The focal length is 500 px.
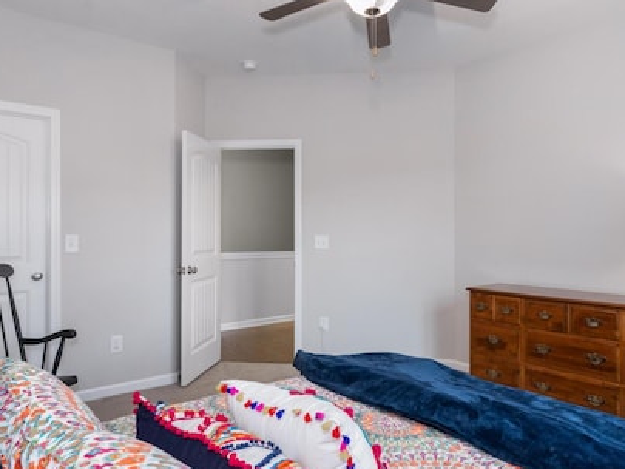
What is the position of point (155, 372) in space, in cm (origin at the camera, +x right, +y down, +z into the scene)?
(-118, 104, 391)

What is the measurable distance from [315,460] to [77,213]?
10.3 ft

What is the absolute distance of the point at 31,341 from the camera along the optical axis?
274cm

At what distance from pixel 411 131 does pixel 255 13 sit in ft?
5.66

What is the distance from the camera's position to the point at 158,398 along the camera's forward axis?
142 inches

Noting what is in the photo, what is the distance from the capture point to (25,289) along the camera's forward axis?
3.41 metres

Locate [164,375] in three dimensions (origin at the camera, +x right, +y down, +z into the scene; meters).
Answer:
(-1.12, 1.08, 3.95)

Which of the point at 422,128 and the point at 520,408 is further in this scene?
the point at 422,128

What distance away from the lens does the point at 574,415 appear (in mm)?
1432

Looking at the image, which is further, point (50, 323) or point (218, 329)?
point (218, 329)

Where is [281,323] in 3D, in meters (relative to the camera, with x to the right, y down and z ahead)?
(-0.38, 1.15, 6.56)

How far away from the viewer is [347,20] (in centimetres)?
330

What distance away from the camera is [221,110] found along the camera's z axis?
4532 mm

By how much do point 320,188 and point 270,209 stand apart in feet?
7.92

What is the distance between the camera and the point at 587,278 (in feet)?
10.8

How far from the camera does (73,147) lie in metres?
3.53

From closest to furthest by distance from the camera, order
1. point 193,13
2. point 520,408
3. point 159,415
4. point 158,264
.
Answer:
point 159,415, point 520,408, point 193,13, point 158,264

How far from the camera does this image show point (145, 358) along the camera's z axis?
3870 mm

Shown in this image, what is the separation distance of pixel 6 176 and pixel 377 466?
10.6 ft

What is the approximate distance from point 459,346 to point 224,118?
9.43 ft

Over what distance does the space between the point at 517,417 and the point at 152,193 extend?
319cm

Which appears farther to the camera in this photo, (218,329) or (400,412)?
(218,329)

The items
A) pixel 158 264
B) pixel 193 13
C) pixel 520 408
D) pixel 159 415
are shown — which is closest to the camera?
pixel 159 415
